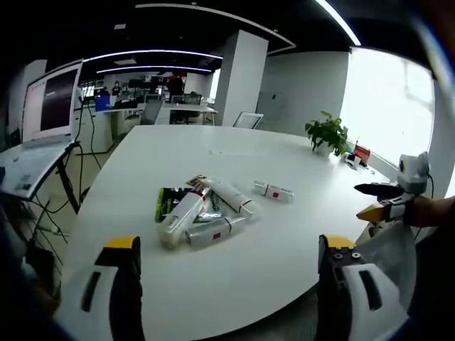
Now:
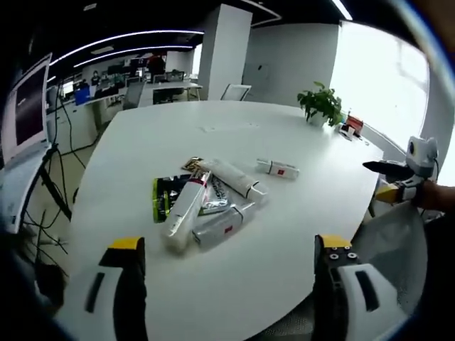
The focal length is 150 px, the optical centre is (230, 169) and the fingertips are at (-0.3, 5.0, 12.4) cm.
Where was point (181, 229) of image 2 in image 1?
[177, 229]
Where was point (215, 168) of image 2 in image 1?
[215, 185]
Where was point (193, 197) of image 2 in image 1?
[192, 206]
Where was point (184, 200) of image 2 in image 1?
[183, 207]
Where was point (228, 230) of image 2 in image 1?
[217, 236]
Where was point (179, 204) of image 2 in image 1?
[178, 209]
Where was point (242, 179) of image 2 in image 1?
[237, 197]
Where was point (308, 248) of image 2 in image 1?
[296, 260]
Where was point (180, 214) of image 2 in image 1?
[177, 216]
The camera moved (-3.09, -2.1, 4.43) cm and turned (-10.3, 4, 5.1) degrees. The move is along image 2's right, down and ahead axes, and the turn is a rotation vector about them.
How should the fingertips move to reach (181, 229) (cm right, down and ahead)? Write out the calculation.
Same point in image 1: (177, 229)
Lens distortion: small
With the camera's turn undone = (177, 229) rotated by (10.3, -4, -5.1) degrees = (173, 205)
Shift in y = 205 − 229 = -24 px
Pixels from centre = 205 − 169 = 36 px
Depth = (focal length × move down − pixels from centre × move ahead) ÷ shift = (150 × (-2.1) − 36 × 4.43) ÷ (-24) = (-315 − 159.48) ÷ (-24) = -474.48 ÷ (-24) = 19.8 cm
Right of the camera ≈ -7.1 cm
Down from the camera ≈ 8.7 cm
Offset = (right, down, depth) − fingertips = (-7.1, 8.7, 19.8) − (-0.3, 5.0, 12.4) = (-6.8, 3.7, 7.4) cm
Between the fingers? no
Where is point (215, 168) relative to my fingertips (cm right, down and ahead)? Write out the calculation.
Same point in image 1: (215, 185)
Lens distortion: small
With the camera's turn undone = (215, 185) rotated by (10.3, -4, -5.1) degrees = (205, 160)
Shift in x = 205 − 215 = -10 px
Pixels from centre = 205 − 230 = -25 px
Depth = (focal length × move right − pixels from centre × move ahead) ÷ shift = (150 × (-3.09) − (-25) × 4.43) ÷ (-10) = (-463.5 − (-110.75)) ÷ (-10) = -352.75 ÷ (-10) = 35.3 cm
Right of the camera ≈ -3.6 cm
Down from the camera ≈ -0.4 cm
Offset = (right, down, depth) − fingertips = (-3.6, -0.4, 35.3) − (-0.3, 5.0, 12.4) = (-3.3, -5.4, 22.9) cm
Between the fingers? no
